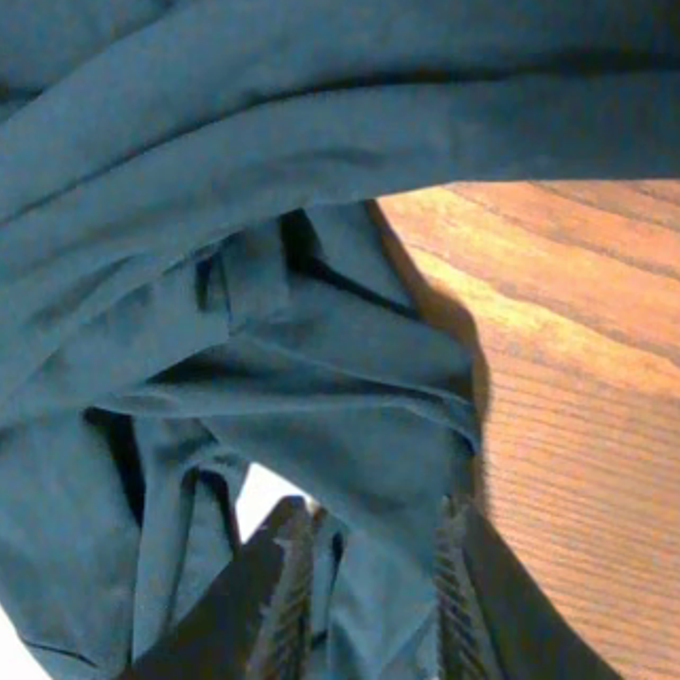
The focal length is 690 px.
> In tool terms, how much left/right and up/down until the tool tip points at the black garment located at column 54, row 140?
117 mm left; 19 mm up
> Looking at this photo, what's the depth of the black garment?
approximately 247 mm
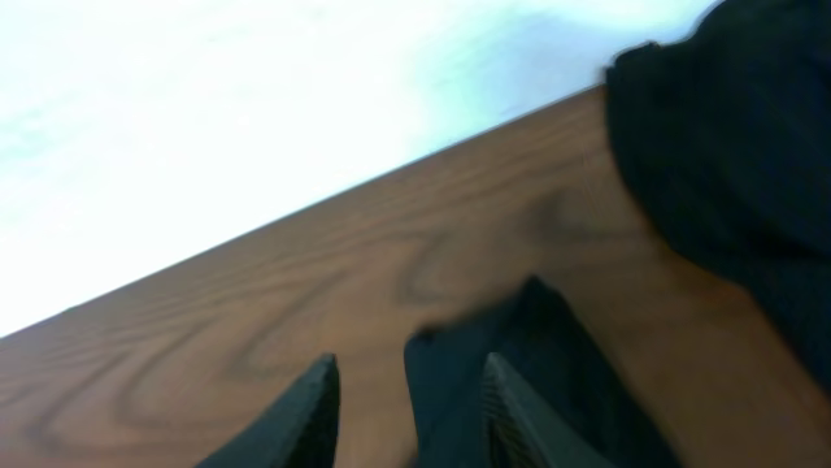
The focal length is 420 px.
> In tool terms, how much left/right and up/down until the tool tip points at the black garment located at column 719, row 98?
157 mm right; 45 mm up
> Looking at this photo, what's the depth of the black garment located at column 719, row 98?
approximately 214 mm
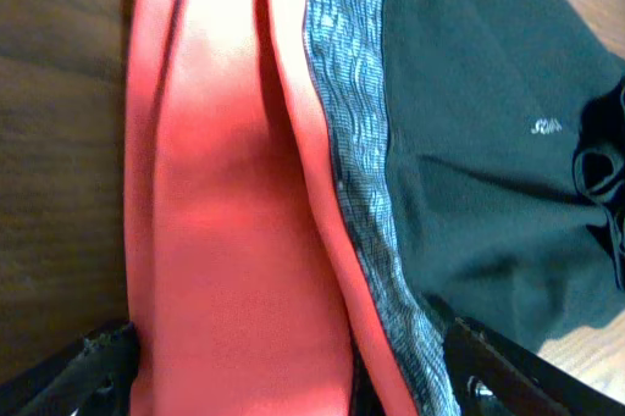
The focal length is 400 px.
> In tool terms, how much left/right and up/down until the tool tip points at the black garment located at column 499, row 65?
95 mm right; 48 mm up
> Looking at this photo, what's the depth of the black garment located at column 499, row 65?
approximately 179 mm
